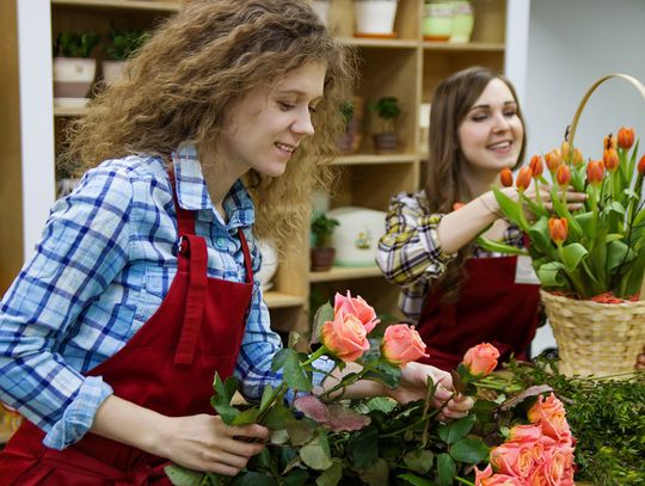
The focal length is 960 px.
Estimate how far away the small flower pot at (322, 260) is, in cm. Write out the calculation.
Endpoints: (322, 247), (322, 271)
Real span ≈ 8.4 cm
Span in pixels = 271 - 247 = 24 px
Depth = focal length × real span / span in pixels = 960 × 8.4 / 24 = 336.0 cm
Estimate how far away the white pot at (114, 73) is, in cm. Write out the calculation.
Endpoints: (101, 64), (125, 64)
Real span ≈ 7.4 cm
Span in pixels = 125 - 101 = 24 px
Depth = focal length × real span / span in pixels = 960 × 7.4 / 24 = 296.0 cm
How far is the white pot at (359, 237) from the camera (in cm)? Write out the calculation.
Endpoints: (356, 207), (356, 267)
Real span ≈ 21.2 cm
Span in pixels = 267 - 207 = 60 px
Depth = focal length × real span / span in pixels = 960 × 21.2 / 60 = 339.2 cm
